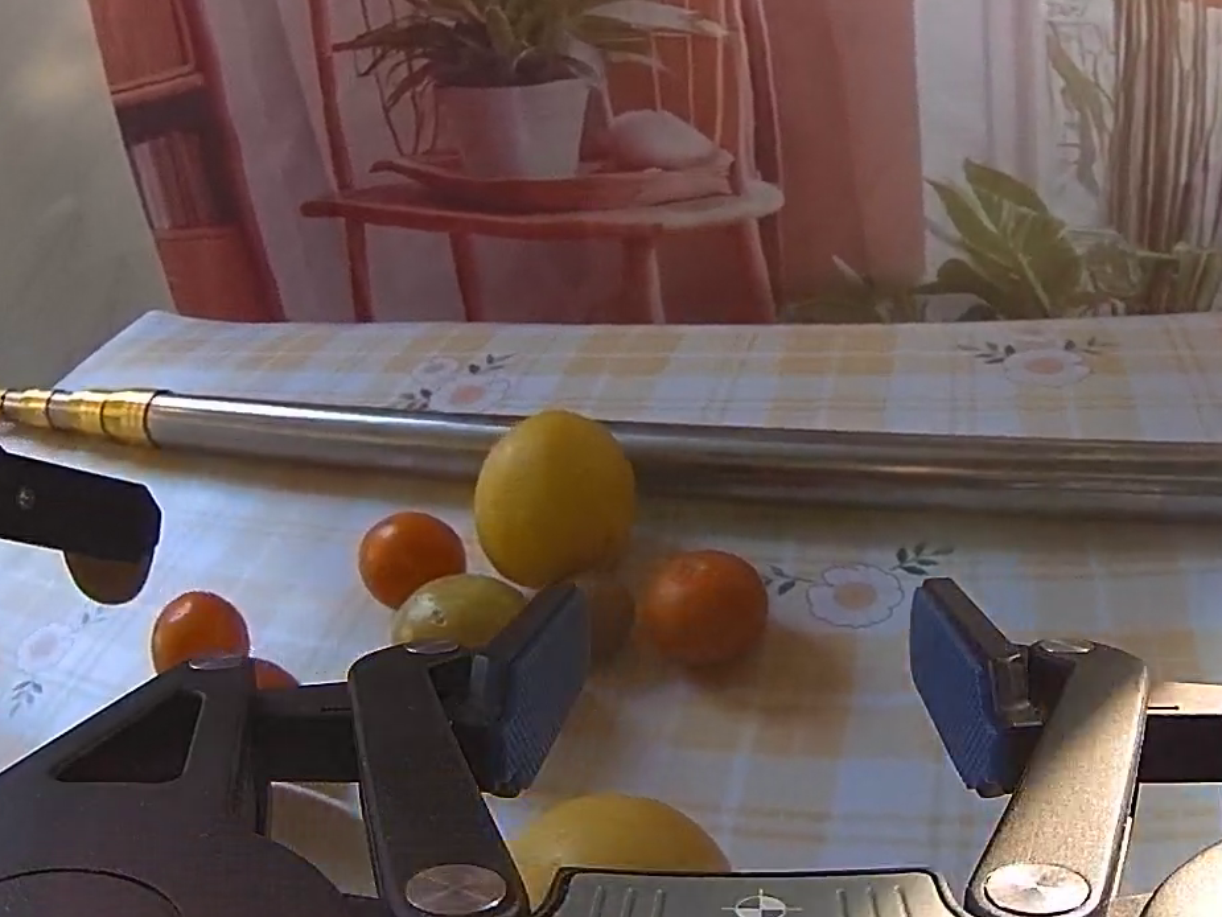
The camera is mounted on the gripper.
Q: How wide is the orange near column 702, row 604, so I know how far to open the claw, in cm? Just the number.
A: 3.9
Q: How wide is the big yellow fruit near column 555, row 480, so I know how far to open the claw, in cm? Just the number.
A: 5.5
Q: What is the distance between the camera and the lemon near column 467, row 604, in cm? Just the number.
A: 27.2
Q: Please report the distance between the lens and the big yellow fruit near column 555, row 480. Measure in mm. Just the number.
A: 310
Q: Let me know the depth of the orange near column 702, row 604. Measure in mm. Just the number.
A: 284
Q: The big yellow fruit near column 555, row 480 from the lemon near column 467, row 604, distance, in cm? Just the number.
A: 5.4
